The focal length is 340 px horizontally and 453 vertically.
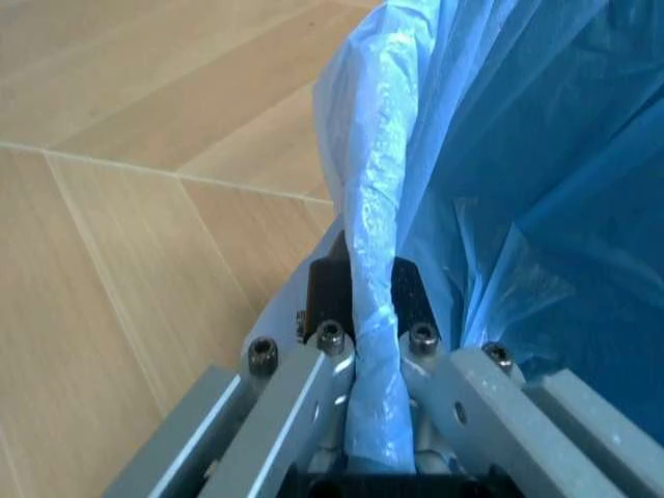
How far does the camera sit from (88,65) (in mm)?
577

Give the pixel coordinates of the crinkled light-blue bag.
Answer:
[371,343]

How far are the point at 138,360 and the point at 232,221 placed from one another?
0.188 meters

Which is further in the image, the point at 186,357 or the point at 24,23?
the point at 24,23

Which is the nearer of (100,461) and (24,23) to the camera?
(100,461)

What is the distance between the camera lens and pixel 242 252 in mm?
491

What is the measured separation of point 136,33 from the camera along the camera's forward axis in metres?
0.619

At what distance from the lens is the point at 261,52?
640mm

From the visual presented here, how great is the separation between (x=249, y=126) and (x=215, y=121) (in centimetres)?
5.8

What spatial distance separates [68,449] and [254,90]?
18.78 inches

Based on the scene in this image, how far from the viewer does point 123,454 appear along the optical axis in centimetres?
38.2

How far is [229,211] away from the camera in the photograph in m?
0.512

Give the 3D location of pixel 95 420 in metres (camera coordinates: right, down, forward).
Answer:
(-0.276, 0.151, 0.392)

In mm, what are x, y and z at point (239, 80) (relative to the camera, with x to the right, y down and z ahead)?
(-165, -233, 608)

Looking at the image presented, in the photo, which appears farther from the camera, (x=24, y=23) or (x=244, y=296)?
(x=24, y=23)

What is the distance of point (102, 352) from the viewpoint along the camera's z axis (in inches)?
16.48

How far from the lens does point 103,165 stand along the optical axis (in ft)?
1.676

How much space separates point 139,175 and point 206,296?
0.190m
